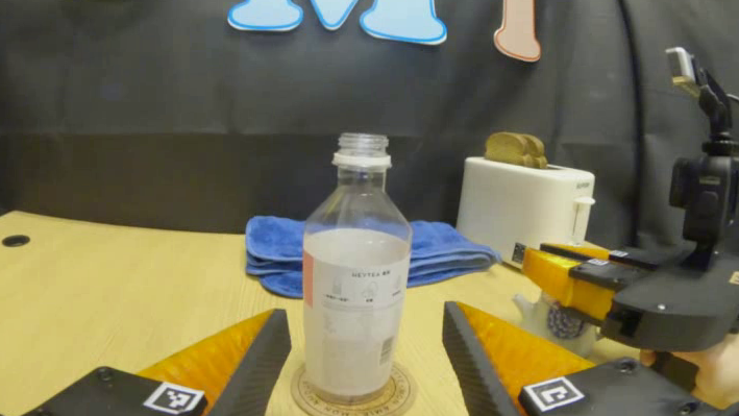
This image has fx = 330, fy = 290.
Prompt: I'd like to know the width of the bottle. Use cm. Round it. Use a full sentence.
Response: A grasp on the bottle requires a jaw opening of about 6cm.

Prompt: Which is closer to the camera if you compare the blue towel and the round coaster? Use a full sentence.
Response: Between the blue towel and the round coaster, the lens is nearest to the round coaster.

